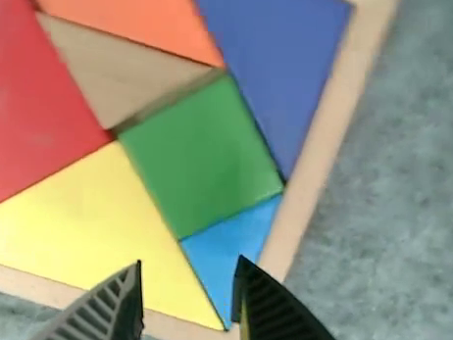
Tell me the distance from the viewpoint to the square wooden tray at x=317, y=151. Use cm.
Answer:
12.0 centimeters.
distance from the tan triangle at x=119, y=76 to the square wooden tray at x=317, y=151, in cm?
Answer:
5.7 centimeters.
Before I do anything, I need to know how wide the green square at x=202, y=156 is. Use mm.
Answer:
35 millimeters.
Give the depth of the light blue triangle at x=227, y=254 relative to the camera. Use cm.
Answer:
13.5 centimeters.
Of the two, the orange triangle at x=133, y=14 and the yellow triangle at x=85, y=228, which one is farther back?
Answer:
The yellow triangle.
